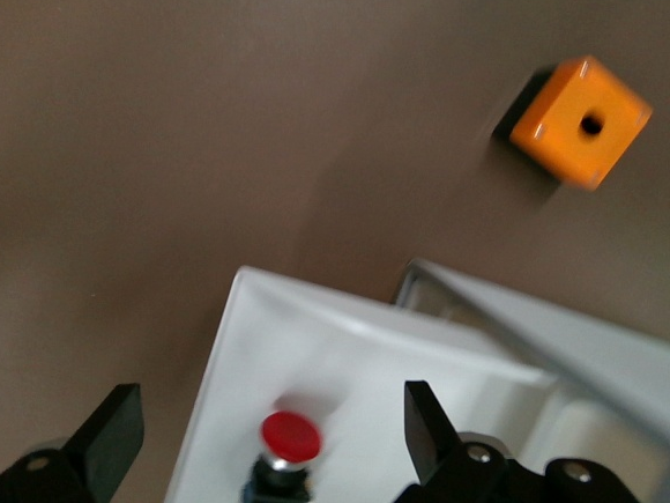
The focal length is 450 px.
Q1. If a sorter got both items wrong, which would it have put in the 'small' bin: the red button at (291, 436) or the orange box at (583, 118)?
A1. the orange box

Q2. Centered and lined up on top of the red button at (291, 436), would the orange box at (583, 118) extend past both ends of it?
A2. yes

